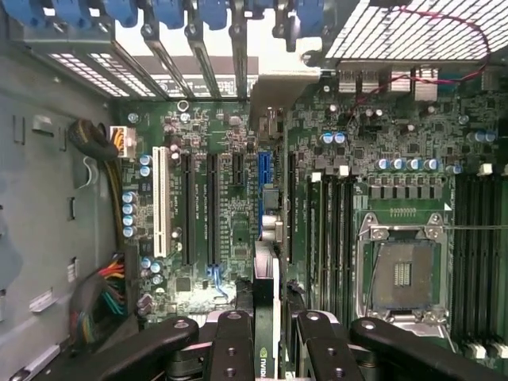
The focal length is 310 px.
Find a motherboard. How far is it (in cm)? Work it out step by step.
Pixel: (386, 176)
Opposite edges: (124, 207), (500, 229)
Span in the image = sqrt((500 - 124)^2 + (229 - 207)^2) = 377 px
Real span ≈ 30.9 cm
Depth = focal length * real span / span in the image = 310 * 30.9 / 377 = 25.4 cm
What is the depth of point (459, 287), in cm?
25.8
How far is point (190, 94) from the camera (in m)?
0.239
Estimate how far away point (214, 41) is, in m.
0.152
